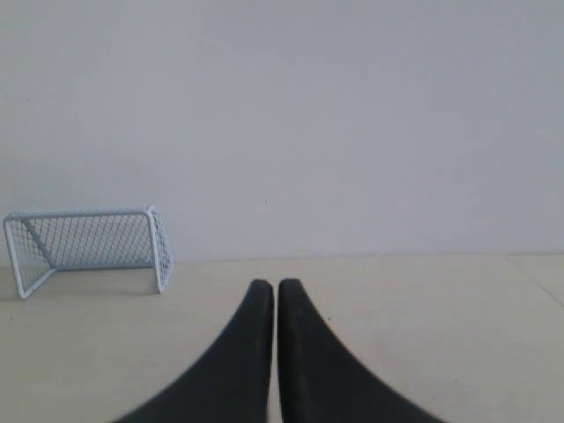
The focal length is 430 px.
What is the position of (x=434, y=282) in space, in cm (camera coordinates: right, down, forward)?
(21.9, 12.8, 62.2)

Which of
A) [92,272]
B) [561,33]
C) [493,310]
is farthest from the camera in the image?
[92,272]

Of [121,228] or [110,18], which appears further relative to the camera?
[121,228]

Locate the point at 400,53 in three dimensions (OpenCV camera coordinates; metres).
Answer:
(0.164, -0.191, 0.599)

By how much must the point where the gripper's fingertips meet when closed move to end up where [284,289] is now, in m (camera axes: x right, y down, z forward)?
(0.001, -0.007, -0.009)

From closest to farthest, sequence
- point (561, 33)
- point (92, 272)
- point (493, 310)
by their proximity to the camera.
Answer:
1. point (493, 310)
2. point (561, 33)
3. point (92, 272)

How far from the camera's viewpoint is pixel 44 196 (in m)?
0.67

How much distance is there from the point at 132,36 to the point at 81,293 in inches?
14.41

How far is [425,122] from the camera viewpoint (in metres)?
0.63

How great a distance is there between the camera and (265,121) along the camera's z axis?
24.76 inches

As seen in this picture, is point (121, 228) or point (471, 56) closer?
point (471, 56)

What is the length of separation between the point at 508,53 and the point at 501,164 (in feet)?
0.52

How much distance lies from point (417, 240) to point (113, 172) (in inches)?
18.95

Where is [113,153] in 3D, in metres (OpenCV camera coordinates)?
(-0.247, -0.058, 0.645)

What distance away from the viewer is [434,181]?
660 millimetres

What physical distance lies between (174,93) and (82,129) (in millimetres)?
145

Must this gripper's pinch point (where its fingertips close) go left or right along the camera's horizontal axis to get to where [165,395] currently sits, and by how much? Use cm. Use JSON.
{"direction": "left", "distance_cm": 1.7}

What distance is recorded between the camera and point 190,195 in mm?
666

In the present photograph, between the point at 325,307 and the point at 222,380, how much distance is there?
514mm

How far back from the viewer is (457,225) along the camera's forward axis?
0.68 m

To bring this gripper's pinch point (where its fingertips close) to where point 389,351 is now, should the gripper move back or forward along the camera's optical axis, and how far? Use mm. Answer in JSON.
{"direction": "forward", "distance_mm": 361}

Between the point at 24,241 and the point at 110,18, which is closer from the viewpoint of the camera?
the point at 110,18

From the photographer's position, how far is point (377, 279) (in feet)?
2.08

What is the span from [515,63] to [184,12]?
456 millimetres

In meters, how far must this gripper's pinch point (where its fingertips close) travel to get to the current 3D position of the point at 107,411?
0.38

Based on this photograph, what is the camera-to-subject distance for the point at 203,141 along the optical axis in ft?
2.09

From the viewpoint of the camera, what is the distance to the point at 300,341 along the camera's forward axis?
0.274 ft
